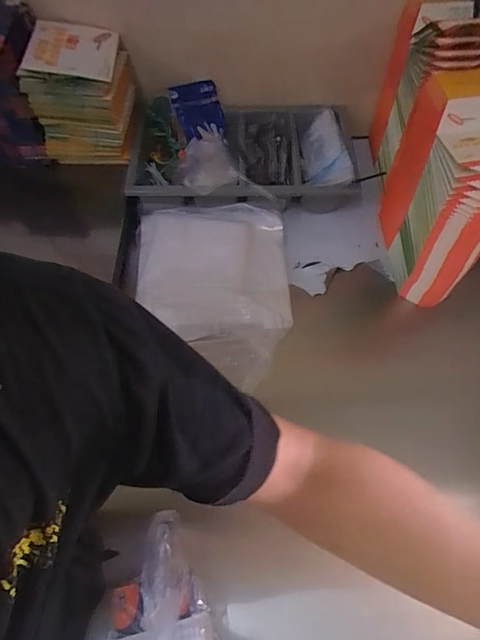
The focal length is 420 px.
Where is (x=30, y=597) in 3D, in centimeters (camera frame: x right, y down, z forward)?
(-20.3, 26.8, 40.9)

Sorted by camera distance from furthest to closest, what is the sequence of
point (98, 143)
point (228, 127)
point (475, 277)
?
point (228, 127) > point (98, 143) > point (475, 277)

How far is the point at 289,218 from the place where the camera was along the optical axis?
973mm

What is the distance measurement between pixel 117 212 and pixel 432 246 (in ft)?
2.108

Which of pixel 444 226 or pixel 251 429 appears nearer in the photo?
pixel 251 429

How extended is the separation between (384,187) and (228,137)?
373 millimetres

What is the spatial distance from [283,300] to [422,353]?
33.9 cm

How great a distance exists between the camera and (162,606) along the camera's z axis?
1.672 ft

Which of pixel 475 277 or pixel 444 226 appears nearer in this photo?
pixel 444 226

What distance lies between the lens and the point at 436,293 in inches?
32.25

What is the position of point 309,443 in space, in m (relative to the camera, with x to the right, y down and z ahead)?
(0.055, 0.099, 0.339)

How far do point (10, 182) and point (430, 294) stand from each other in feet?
3.096

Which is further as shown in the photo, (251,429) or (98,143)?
(98,143)

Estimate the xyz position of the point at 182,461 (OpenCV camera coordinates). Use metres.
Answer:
(-0.039, 0.095, 0.284)

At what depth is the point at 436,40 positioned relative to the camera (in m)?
0.673

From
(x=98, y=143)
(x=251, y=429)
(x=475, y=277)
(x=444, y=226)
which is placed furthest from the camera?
(x=98, y=143)

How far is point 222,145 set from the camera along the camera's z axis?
951mm

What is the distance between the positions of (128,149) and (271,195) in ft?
1.138

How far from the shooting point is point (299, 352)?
103.4cm

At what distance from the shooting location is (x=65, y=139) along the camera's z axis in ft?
2.990

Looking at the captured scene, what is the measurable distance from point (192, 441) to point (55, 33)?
941mm

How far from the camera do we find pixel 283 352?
104.5 cm

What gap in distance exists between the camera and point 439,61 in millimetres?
706
